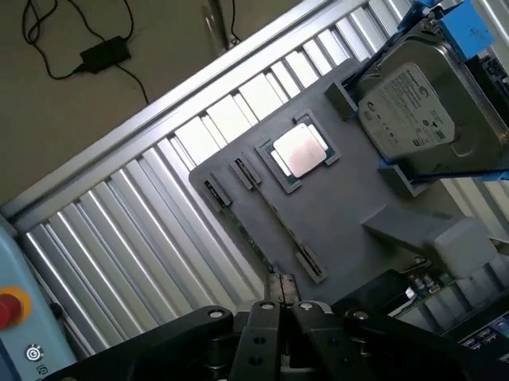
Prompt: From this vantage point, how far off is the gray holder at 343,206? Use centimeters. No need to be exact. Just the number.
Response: 32

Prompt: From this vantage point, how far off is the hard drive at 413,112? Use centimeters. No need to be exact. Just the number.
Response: 22

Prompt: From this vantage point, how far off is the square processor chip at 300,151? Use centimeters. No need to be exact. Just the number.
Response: 30

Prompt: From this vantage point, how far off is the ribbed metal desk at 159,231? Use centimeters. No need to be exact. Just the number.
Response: 33

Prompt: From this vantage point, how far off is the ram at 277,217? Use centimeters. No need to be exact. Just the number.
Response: 32

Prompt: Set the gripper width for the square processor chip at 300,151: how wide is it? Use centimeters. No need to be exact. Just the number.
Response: 5

